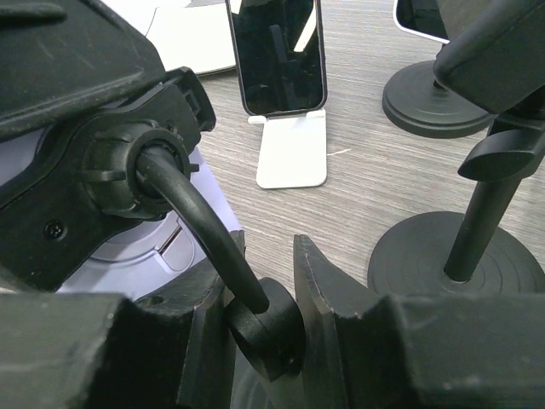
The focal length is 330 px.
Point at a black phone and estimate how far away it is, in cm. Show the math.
Location: (277, 36)
Edge pixels: (236, 59), (323, 51)
Apparent size = √((323 − 236)² + (59 − 51)²) = 87 px
Actual size ≈ 7.4 cm
Distance = focal length × actual size / apparent size = 330 × 7.4 / 87 = 28.1 cm
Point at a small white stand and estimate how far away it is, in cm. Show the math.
Location: (294, 149)
Edge pixels: (260, 153), (325, 147)
Apparent size = √((325 − 260)² + (153 − 147)²) = 65 px
Actual size ≈ 6.5 cm
Distance = focal length × actual size / apparent size = 330 × 6.5 / 65 = 33.0 cm
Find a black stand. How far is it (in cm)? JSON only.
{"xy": [427, 110], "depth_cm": 31.8}
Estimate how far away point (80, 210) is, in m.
0.09
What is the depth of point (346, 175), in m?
0.31
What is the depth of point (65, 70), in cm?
8.6
